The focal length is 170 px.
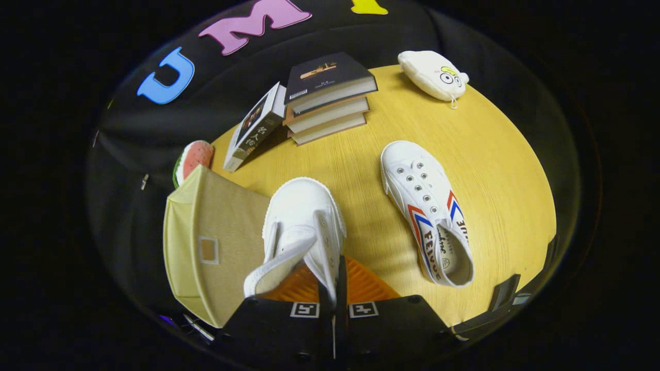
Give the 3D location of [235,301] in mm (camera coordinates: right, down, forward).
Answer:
(-134, 170, 151)

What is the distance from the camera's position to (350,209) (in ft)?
0.903

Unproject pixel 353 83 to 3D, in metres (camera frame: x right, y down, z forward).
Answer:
(0.033, -0.217, 0.234)

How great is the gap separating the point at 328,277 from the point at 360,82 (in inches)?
12.45

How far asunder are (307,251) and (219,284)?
6.03 inches

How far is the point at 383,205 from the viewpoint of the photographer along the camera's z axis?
0.259 m

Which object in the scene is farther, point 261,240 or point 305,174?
point 305,174

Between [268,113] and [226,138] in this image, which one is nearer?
[268,113]

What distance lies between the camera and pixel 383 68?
443 millimetres

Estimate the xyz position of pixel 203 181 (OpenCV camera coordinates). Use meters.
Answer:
(-0.179, -0.017, 0.180)

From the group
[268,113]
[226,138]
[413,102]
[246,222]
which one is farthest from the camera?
[226,138]

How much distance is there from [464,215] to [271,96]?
47.8 cm

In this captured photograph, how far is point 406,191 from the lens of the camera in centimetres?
20.0

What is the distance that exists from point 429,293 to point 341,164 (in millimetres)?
302

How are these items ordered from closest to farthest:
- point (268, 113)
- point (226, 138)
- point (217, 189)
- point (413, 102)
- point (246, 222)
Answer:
point (217, 189) < point (246, 222) < point (268, 113) < point (413, 102) < point (226, 138)

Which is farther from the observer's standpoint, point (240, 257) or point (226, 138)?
point (226, 138)

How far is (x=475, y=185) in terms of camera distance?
214 millimetres

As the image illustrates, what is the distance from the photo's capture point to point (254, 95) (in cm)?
53.4

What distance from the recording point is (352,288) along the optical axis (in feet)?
0.292

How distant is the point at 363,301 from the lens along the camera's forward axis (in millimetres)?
74

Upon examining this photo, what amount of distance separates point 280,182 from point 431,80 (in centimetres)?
43.2

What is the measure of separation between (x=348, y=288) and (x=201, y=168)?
9.37 inches

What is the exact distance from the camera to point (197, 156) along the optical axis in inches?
17.39
